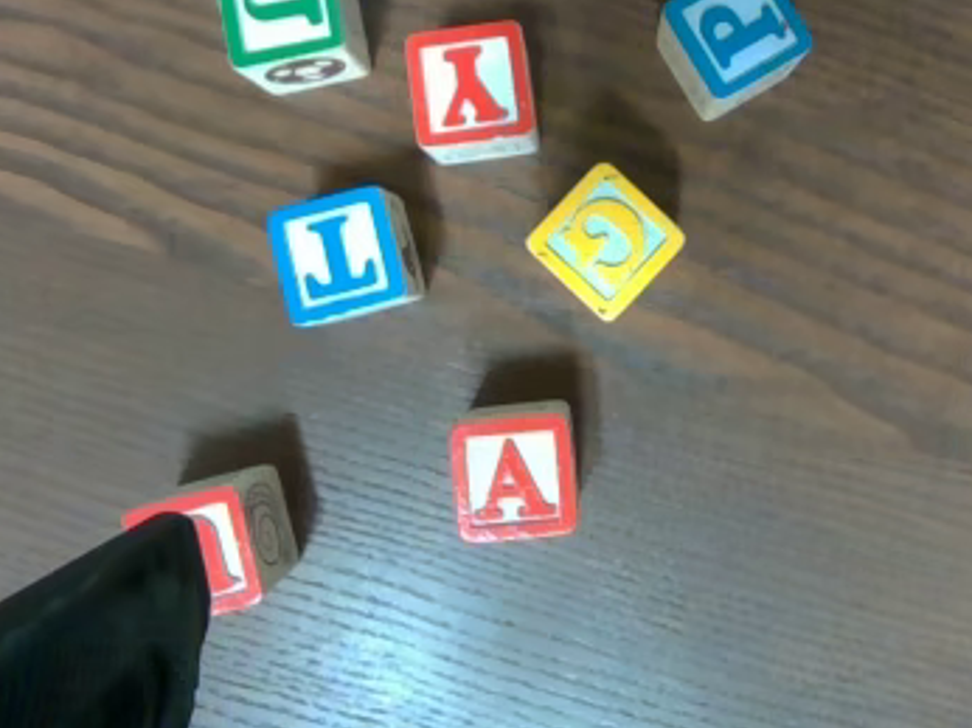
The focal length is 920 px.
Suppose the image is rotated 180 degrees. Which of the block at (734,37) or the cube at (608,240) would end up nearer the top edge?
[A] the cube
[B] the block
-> [A]
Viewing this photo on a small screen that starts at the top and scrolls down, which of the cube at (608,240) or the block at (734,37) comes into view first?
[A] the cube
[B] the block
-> [B]
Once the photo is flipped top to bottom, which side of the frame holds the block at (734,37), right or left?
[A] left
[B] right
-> [B]
